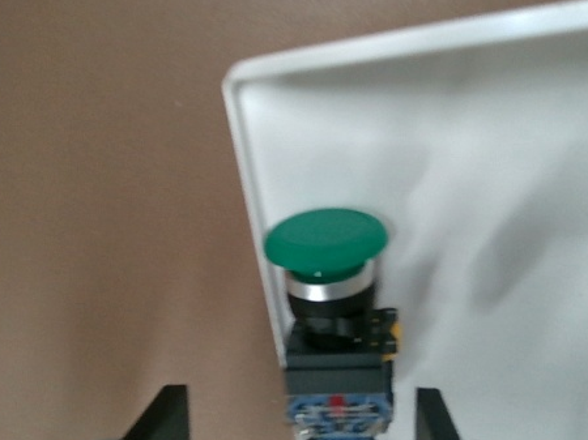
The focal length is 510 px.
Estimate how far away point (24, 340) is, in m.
0.299
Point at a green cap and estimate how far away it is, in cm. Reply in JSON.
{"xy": [323, 244], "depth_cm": 16.8}
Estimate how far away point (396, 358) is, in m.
0.217
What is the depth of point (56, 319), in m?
0.292
